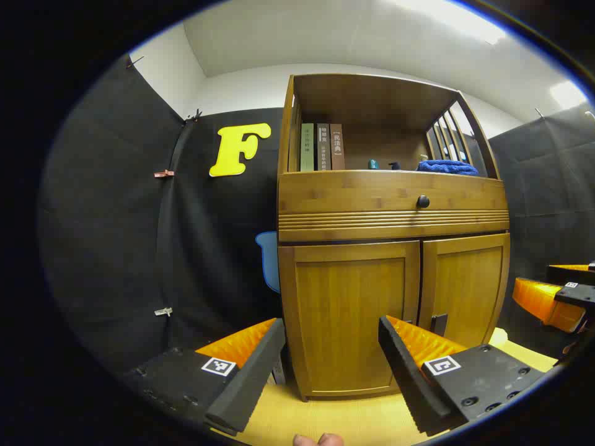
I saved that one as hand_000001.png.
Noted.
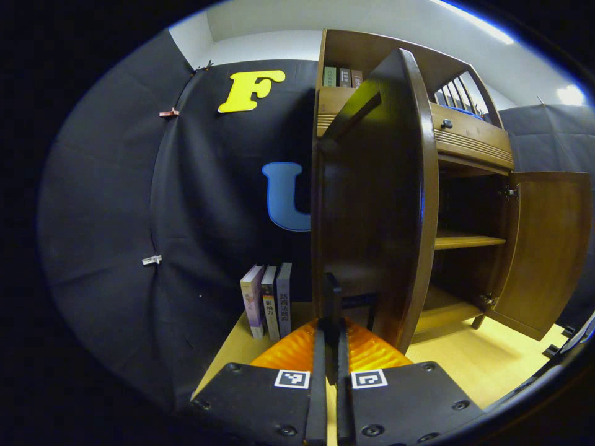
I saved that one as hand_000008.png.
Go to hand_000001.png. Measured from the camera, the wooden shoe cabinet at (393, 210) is 34.6cm away.
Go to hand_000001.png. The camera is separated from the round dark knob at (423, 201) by 31.7cm.
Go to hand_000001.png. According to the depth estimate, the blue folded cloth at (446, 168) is 40.0cm from the camera.
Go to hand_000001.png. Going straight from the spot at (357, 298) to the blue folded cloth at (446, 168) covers 44.4cm.
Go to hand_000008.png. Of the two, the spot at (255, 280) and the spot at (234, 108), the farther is the spot at (234, 108).
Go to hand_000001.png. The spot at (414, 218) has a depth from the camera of 33.7cm.
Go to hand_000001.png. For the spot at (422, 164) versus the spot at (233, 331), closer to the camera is the spot at (422, 164).
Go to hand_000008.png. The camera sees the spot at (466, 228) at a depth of 51.0cm.
